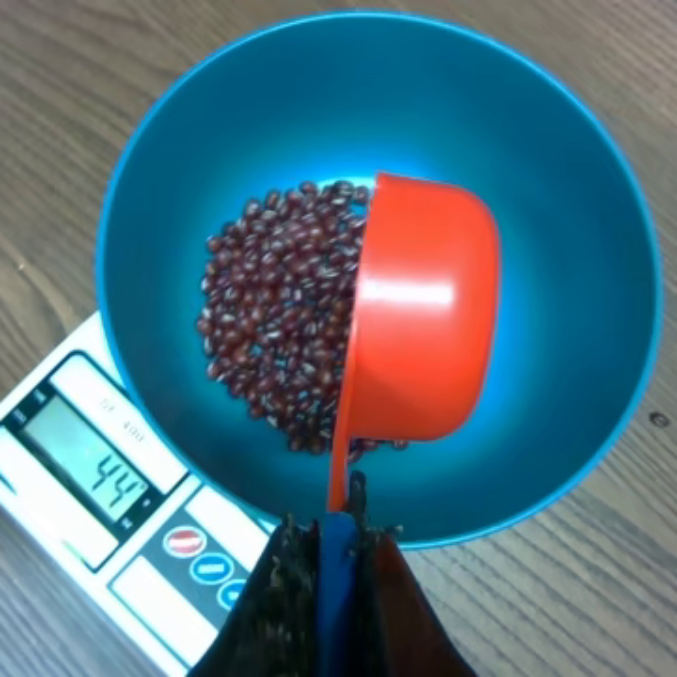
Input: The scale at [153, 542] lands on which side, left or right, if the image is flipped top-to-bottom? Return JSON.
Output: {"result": "left"}
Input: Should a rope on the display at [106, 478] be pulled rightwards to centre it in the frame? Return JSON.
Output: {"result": "yes"}
